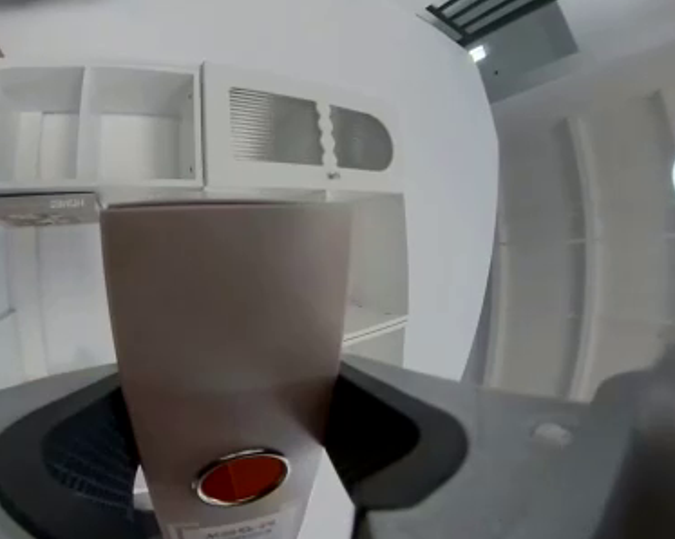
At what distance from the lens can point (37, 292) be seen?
0.428 meters

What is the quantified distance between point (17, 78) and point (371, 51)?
154.3 centimetres

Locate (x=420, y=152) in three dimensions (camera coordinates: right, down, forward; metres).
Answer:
(0.477, -0.610, 1.453)

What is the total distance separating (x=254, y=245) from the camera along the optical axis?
7.6 cm

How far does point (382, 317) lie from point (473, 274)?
1.211 m

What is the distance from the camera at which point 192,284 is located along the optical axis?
7.0 cm

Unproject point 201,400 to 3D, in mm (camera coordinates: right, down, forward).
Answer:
(-41, 45, 80)

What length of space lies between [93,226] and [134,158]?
0.235m

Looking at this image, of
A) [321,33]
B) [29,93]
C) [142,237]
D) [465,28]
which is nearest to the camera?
[142,237]

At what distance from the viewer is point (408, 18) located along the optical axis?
60.18 inches

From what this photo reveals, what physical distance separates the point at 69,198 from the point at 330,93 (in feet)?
2.385

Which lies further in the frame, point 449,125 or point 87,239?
point 449,125

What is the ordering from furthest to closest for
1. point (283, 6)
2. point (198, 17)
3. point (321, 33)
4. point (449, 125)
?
point (449, 125) > point (321, 33) > point (283, 6) > point (198, 17)

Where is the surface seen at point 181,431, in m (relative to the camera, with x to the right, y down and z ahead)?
(-0.049, 0.059, 0.079)

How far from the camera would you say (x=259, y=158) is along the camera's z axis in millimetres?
573

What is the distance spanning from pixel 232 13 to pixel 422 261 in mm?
1420

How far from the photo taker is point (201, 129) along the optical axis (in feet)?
1.578

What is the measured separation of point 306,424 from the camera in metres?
0.103

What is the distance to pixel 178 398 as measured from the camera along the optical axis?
7.6 centimetres

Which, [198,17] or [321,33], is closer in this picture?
[198,17]

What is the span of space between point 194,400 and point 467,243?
1.959 m

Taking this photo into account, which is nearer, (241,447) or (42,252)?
(241,447)

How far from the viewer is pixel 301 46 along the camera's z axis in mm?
942
